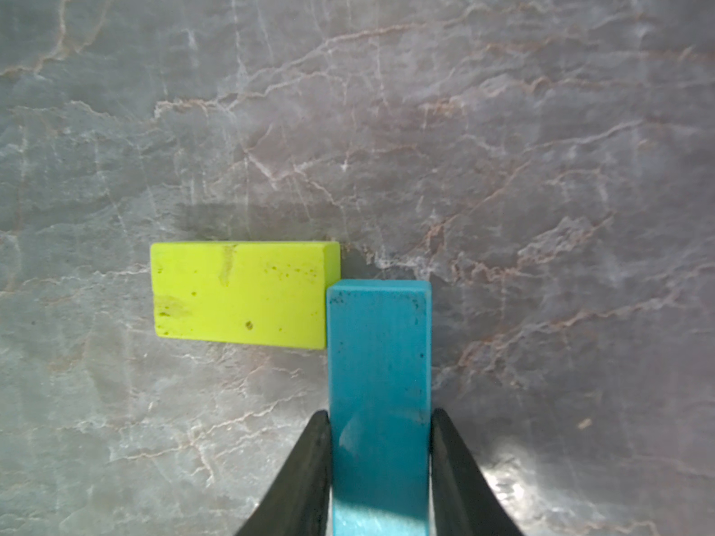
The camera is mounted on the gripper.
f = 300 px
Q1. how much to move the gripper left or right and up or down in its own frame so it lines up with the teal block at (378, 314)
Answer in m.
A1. 0.002 left, then 0.038 up

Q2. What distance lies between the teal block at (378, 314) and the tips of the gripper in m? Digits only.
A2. 0.039

